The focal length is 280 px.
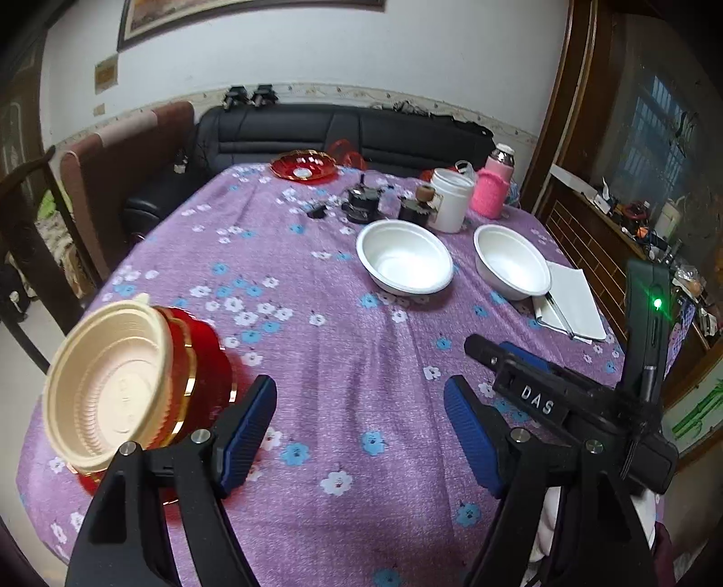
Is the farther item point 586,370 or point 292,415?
point 586,370

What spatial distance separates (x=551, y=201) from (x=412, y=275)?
1.357 meters

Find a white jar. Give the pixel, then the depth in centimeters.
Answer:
[449, 199], 46.5 centimeters

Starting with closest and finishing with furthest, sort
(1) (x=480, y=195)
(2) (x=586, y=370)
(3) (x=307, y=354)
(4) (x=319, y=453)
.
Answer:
(4) (x=319, y=453) < (3) (x=307, y=354) < (2) (x=586, y=370) < (1) (x=480, y=195)

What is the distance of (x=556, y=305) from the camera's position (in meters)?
0.396

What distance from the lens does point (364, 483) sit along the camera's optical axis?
199mm

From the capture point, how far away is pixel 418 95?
130.1 cm

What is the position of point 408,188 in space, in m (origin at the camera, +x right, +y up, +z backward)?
(0.117, 0.280, -0.629)

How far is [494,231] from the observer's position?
0.428m

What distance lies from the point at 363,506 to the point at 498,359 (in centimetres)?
15.8

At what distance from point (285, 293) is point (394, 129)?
4.443ft

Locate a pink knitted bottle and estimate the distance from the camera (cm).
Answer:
[492,188], 55.0 cm

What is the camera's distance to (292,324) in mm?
310

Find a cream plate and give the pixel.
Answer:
(109, 388)

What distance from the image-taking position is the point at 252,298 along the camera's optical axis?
0.329 meters

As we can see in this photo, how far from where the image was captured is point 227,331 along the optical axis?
287 millimetres

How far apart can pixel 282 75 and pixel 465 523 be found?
6.382 feet

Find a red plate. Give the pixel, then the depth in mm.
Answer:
(303, 166), 650 mm

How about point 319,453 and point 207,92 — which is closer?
point 319,453

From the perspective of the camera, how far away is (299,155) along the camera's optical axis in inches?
25.65

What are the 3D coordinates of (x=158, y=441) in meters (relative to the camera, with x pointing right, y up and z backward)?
(-0.123, -0.084, -0.121)

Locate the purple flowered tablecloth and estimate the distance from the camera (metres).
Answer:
(316, 343), 0.296 metres

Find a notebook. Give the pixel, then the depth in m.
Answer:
(572, 297), 0.417 m
